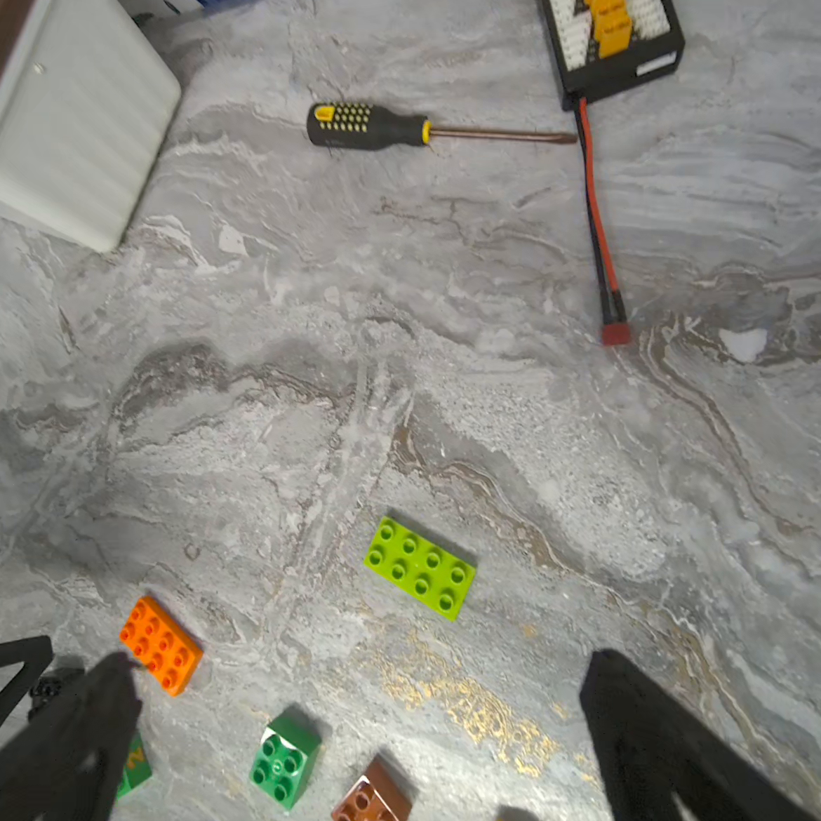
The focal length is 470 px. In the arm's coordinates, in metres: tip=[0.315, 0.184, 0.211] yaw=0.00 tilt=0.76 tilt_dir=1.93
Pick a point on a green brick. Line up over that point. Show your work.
Green brick: pixel (422, 568)
Going straight down, the gripper lands at: (478, 586)
Gap right in the image ≈ -0.032 m
Gap up in the image ≈ 0.009 m
Image right, in the arm's axes = (cos(yaw), sin(yaw)) = (cos(0.00), sin(0.00)) = (1.000, 0.000)
Image up, in the arm's axes = (-sin(yaw), cos(yaw)) = (0.000, 1.000)
Move = gap right · image right + gap up · image up = -0.032 · (1.000, 0.000) + 0.009 · (0.000, 1.000) = (-0.032, 0.009) m
New position = tip + move = (0.315, 0.184) + (-0.032, 0.009) = (0.283, 0.193) m
Distance to move = √((-0.032)² + 0.009²) = 0.033 m
Already lined up (within 0.02 m)? 0.033 ≥ 0.02, so no
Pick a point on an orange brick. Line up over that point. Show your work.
Orange brick: pixel (156, 638)
Going straight down, the gripper lands at: (478, 586)
Gap right in the image ≈ -0.229 m
Gap up in the image ≈ -0.041 m
Image right, in the arm's axes = (cos(yaw), sin(yaw)) = (cos(0.00), sin(0.00)) = (1.000, 0.000)
Image up, in the arm's axes = (-sin(yaw), cos(yaw)) = (0.000, 1.000)
Move = gap right · image right + gap up · image up = -0.229 · (1.000, 0.000) + (-0.041) · (0.000, 1.000) = (-0.229, -0.041) m
New position = tip + move = (0.315, 0.184) + (-0.229, -0.041) = (0.086, 0.143) m
Distance to move = √((-0.229)² + (-0.041)²) = 0.233 m
Already lined up (within 0.02 m)? 0.233 ≥ 0.02, so no
